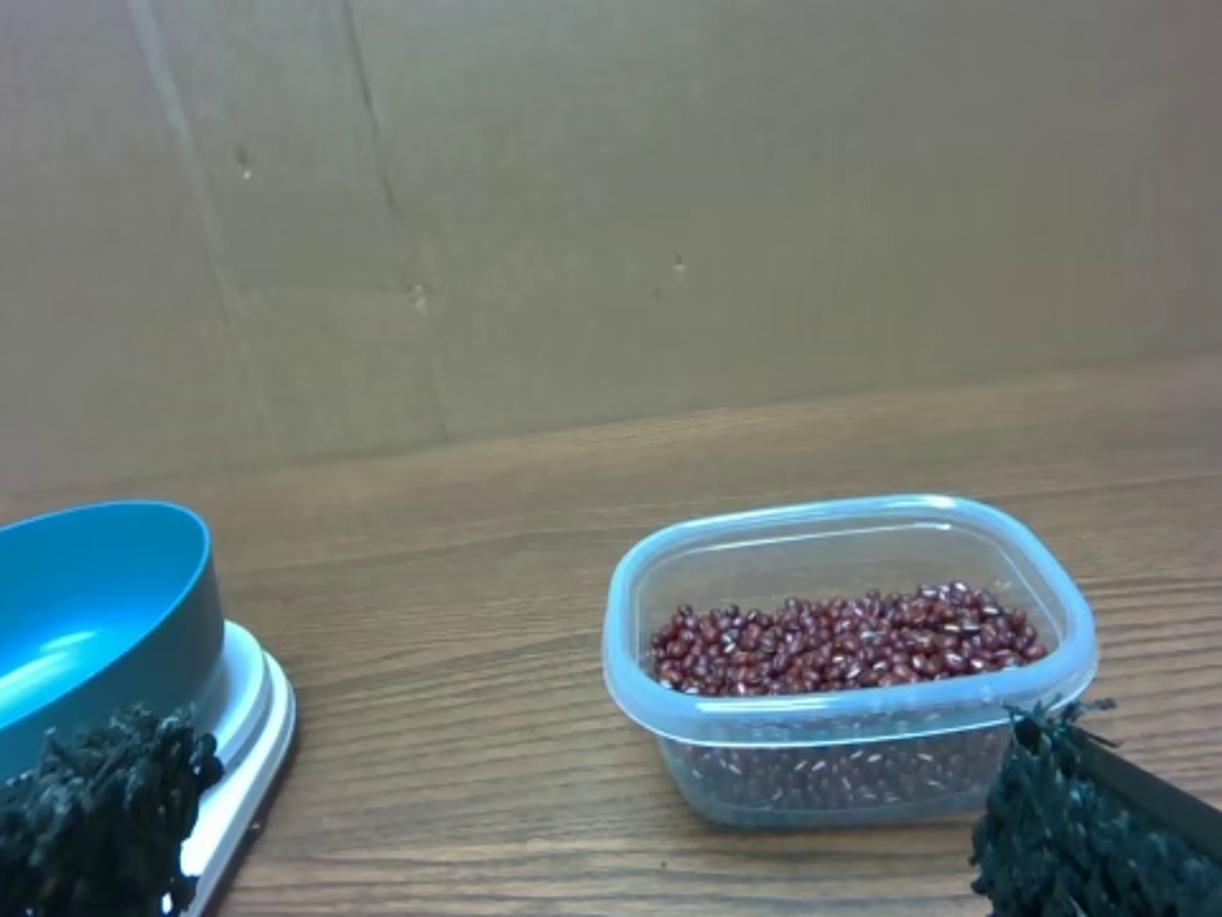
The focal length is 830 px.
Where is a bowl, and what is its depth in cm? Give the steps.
Position in the image: (866, 755)
Edges: (612, 692), (1092, 632)
Size in the image = √((1092 − 612)² + (692 − 632)²) = 484 px
Physical size ≈ 15.0 cm
Depth = focal length × physical size / size in the image = 830 × 15.0 / 484 = 25.7 cm
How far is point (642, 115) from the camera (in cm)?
54.7
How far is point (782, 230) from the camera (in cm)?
57.5
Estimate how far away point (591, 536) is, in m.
0.494
